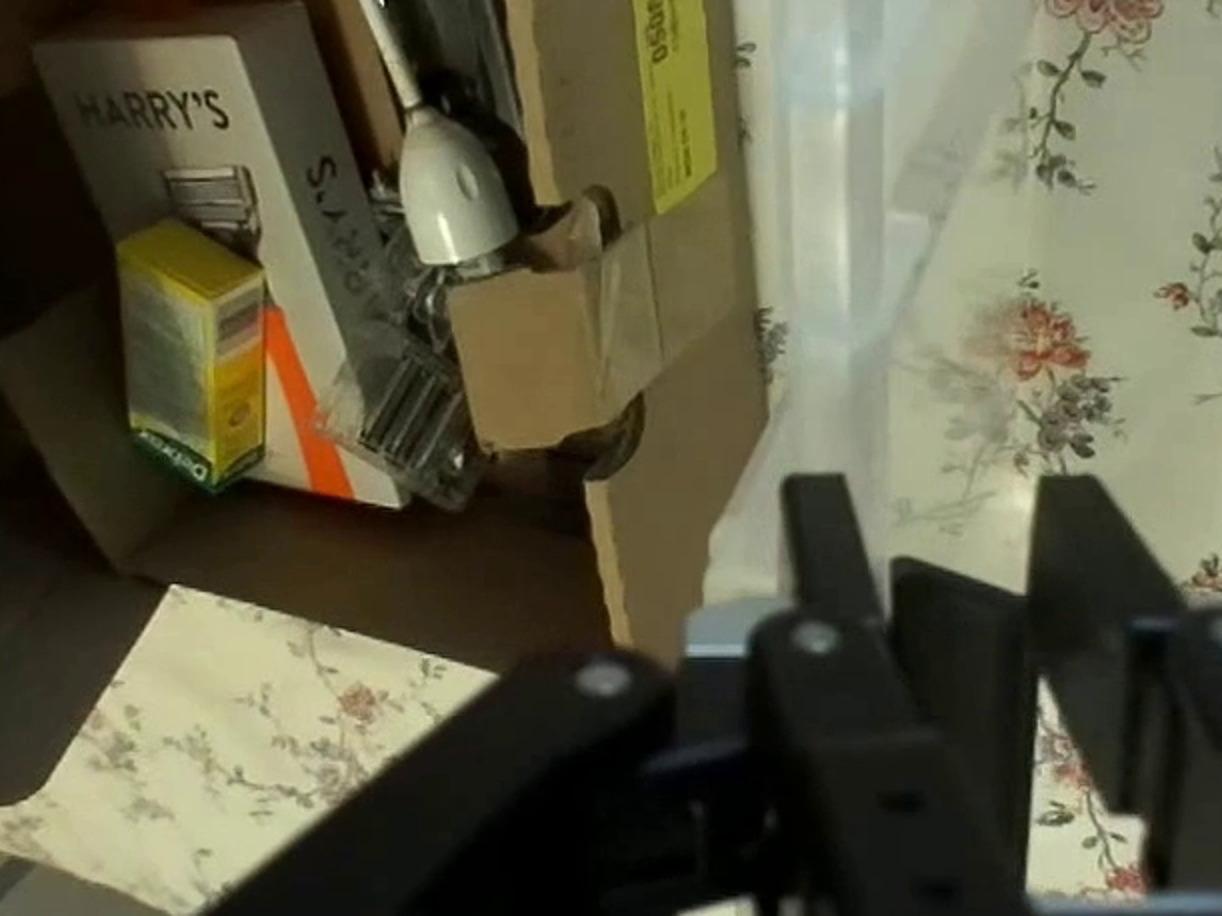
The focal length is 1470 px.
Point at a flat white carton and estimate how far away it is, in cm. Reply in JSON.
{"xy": [167, 111], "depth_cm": 51.9}
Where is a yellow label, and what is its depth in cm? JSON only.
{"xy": [671, 41], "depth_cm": 42.7}
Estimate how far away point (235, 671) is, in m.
0.735
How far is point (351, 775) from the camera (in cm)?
73.7
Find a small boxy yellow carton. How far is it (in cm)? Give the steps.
Pixel: (185, 349)
Endpoints: (187, 225), (206, 488)
Span in pixels = √((206 − 187)² + (488 − 225)²) = 264 px
Physical span ≈ 10.6 cm
Depth = focal length × physical span / span in pixels = 1470 × 10.6 / 264 = 59.0 cm
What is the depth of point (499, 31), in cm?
47.6
